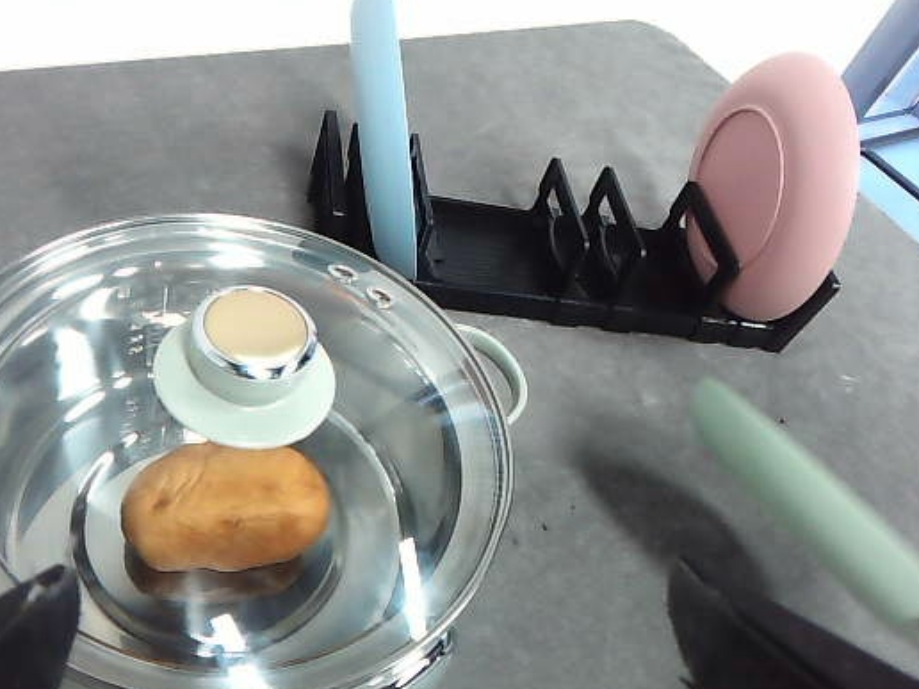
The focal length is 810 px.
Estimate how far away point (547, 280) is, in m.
0.657
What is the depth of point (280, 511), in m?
0.366
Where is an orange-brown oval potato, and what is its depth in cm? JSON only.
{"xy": [223, 508], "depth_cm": 35.9}
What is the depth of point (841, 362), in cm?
70.5
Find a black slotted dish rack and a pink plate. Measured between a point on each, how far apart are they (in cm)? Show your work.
Black slotted dish rack: pixel (576, 273), depth ≈ 61.3 cm
Pink plate: pixel (775, 182), depth ≈ 57.1 cm
Offset across the image ≈ 14.1 cm
Depth offset = 61.3 − 57.1 = 4.2 cm
Distance = √(offset across the image² + depth offset²) = √(14.1² + 4.2²) = 14.7 cm
